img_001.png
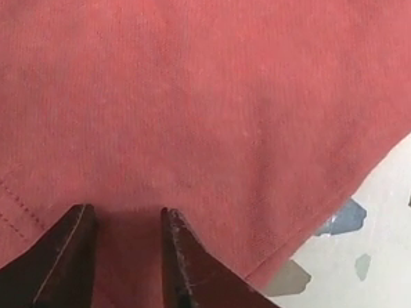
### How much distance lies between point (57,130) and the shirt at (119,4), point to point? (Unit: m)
~0.04 metres

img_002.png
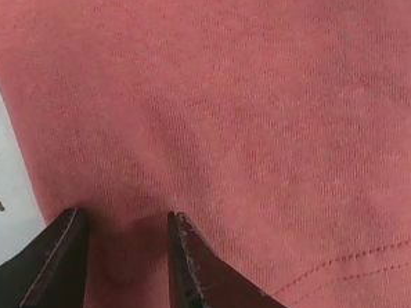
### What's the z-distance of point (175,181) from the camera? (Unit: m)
It's 0.15 metres away.

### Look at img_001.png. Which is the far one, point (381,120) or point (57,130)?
Point (381,120) is the more distant one.

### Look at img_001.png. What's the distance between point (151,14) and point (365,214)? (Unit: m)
0.09 metres or so.

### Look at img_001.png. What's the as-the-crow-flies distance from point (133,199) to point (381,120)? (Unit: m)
About 0.08 metres, straight-line.

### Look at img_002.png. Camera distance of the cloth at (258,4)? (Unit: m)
Somewhere near 0.15 metres.

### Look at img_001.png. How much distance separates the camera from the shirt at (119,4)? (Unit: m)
It's about 0.14 metres away.

